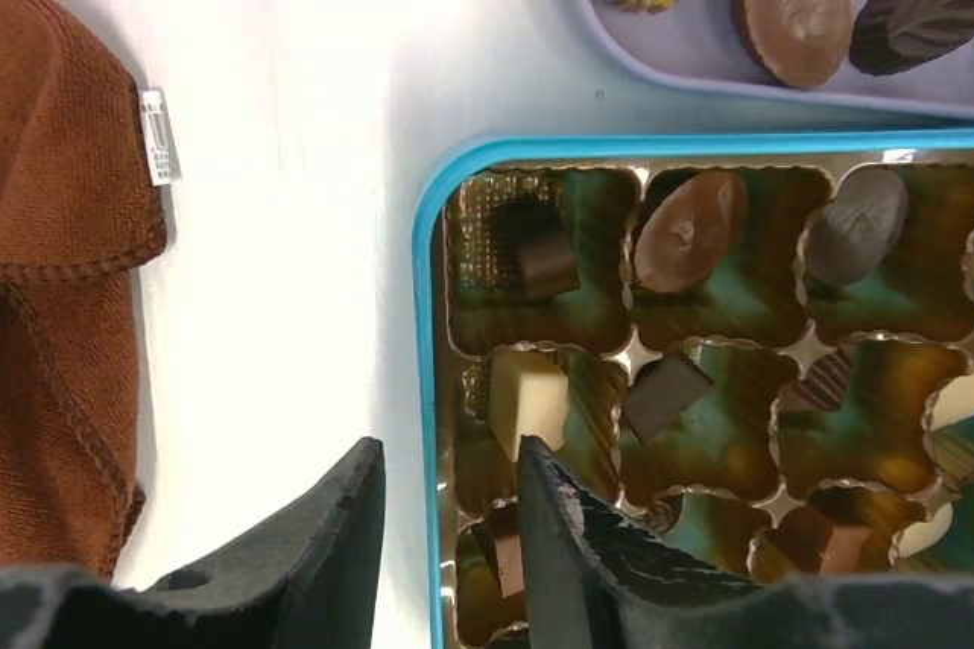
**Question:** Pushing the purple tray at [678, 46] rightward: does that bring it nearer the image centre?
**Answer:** no

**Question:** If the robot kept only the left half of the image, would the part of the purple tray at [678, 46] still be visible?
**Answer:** no

